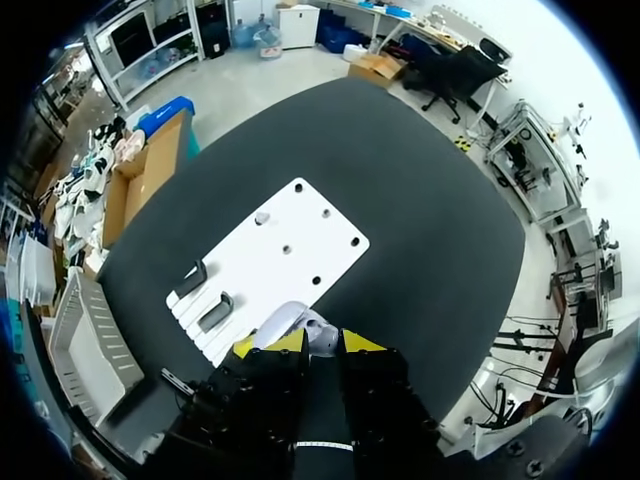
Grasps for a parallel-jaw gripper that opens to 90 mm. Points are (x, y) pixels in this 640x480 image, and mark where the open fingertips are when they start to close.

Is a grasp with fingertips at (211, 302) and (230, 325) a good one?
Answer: Yes

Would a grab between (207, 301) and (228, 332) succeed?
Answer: Yes

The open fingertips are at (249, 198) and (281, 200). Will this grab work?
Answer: No

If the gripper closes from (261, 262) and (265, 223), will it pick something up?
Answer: No

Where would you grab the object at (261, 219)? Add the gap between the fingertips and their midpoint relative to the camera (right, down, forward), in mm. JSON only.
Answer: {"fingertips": [[243, 219], [285, 225]], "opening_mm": 64, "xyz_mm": [-87, -42, 294]}

